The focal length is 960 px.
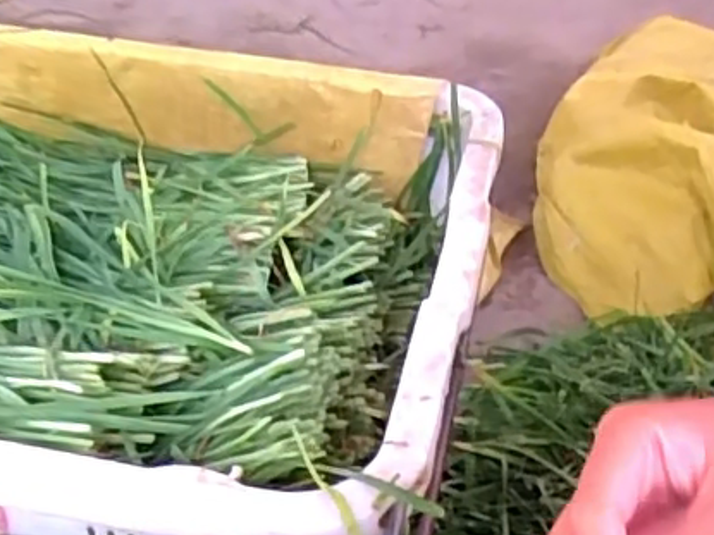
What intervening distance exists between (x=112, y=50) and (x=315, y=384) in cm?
42.7

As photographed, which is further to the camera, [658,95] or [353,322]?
[658,95]

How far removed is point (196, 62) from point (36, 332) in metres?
0.324

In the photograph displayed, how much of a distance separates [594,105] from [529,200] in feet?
0.606

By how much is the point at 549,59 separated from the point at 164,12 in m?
0.713

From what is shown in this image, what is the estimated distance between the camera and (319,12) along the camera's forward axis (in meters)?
1.796

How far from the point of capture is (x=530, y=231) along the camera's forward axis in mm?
1266

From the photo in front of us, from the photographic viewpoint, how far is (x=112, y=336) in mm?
584

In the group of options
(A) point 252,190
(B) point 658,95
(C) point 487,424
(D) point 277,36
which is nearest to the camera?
(A) point 252,190

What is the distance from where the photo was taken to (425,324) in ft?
1.816

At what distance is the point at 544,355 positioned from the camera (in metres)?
0.991

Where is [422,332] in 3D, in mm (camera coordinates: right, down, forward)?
(38, 37, 548)

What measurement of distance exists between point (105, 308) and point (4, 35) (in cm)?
37.9

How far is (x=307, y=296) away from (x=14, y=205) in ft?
0.842

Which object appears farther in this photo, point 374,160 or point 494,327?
point 494,327

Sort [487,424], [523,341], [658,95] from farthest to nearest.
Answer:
[658,95], [523,341], [487,424]

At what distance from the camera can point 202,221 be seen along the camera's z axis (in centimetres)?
71.3

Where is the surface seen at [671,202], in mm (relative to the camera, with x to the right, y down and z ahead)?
(385, -80, 1155)

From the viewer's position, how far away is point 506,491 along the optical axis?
0.841 metres

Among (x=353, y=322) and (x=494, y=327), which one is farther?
(x=494, y=327)

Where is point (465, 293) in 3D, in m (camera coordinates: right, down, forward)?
(0.066, 0.016, 0.580)

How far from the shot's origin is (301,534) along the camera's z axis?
0.438m

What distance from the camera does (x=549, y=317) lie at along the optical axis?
3.647ft
